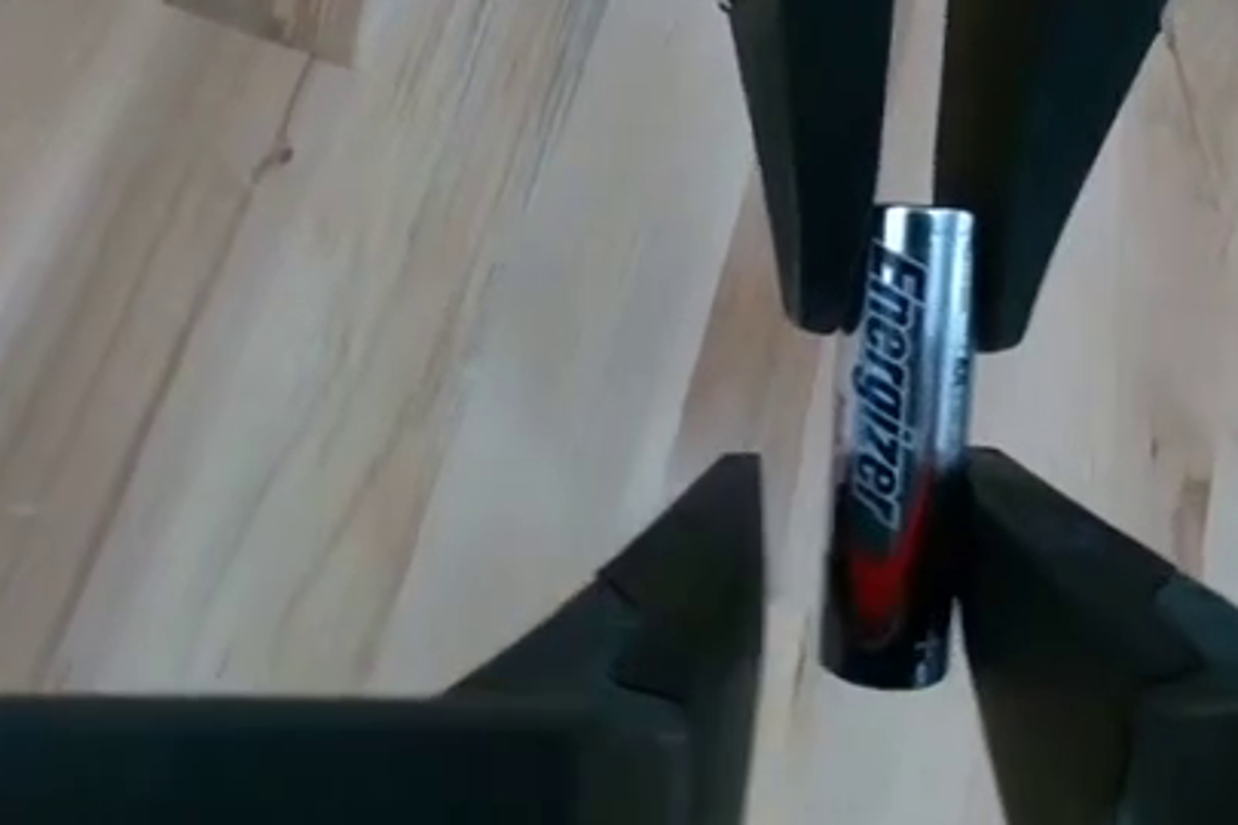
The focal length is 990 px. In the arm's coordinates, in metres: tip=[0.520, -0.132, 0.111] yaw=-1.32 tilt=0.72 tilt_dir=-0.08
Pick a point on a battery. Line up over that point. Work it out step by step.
Battery: at (909, 343)
Spot straight below the gripper: (847, 497)
Gap right in the image ~ -0.001 m
Gap up in the image ~ 0.012 m
Image right, in the arm's axes = (cos(yaw), sin(yaw)) = (cos(-1.32), sin(-1.32)) = (0.248, -0.969)
Image up, in the arm's axes = (-sin(yaw), cos(yaw)) = (0.969, 0.248)
Move = gap right * image right + gap up * image up = -0.001 * (0.248, -0.969) + 0.012 * (0.969, 0.248) = (0.011, 0.004) m
Target = tip + move = (0.520, -0.132) + (0.011, 0.004) = (0.531, -0.128) m
Distance to move = sqrt(0.011**2 + 0.004**2) = 0.012 m
Already lined up (within 0.02 m)? 0.012 < 0.02, so yes
